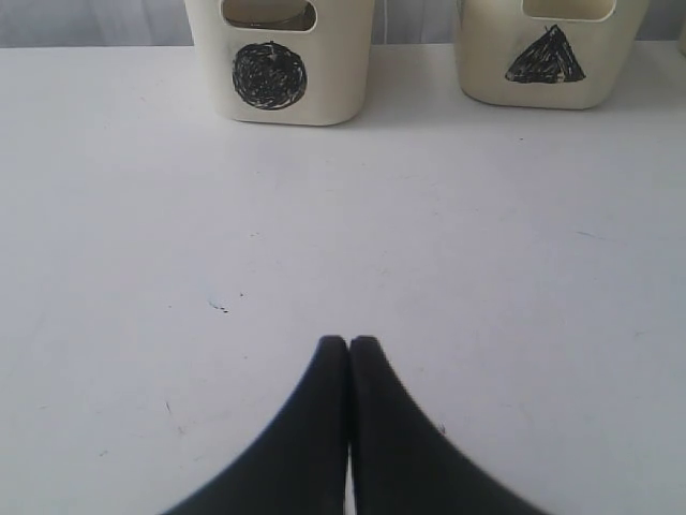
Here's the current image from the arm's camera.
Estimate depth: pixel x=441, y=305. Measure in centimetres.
33.2 cm.
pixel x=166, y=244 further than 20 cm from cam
Yes.
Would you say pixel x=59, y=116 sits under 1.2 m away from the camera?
Yes.
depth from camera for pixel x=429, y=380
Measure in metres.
0.289 m.
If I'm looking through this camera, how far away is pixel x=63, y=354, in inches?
11.8 in.
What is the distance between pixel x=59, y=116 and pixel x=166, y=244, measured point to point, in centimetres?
24.4 cm.
